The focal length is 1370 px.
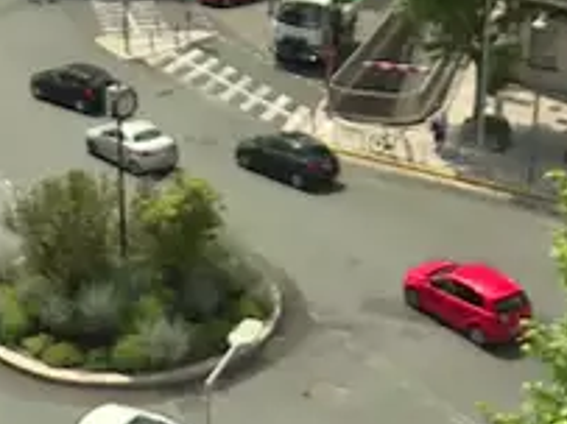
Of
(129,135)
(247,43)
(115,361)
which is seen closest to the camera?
(115,361)

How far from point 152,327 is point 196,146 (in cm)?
1444

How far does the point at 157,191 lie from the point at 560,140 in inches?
677

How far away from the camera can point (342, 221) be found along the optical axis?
37.9 metres

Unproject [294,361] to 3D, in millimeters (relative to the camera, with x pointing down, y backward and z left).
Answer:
(3277, -30417, -240)

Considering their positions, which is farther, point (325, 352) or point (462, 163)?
point (462, 163)

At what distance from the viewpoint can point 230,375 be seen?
2985 cm

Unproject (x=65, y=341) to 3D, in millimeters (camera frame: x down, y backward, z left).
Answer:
(2841, -30126, 4778)

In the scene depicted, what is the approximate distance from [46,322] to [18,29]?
90.5 ft

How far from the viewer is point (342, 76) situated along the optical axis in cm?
4782

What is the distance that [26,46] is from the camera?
5323 cm

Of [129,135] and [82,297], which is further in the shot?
[129,135]

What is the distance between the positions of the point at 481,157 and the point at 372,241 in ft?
25.8

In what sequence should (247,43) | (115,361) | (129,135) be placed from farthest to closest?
(247,43) > (129,135) > (115,361)

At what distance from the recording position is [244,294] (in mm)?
31719

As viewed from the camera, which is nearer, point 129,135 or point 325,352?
point 325,352

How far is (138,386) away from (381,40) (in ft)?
82.2

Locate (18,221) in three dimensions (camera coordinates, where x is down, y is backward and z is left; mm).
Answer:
(223, -31298, 6076)

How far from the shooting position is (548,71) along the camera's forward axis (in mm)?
48817

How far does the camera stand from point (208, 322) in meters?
30.6

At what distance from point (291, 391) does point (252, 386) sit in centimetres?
87

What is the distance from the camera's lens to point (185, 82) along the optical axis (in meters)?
49.6

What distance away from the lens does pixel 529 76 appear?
49.3m
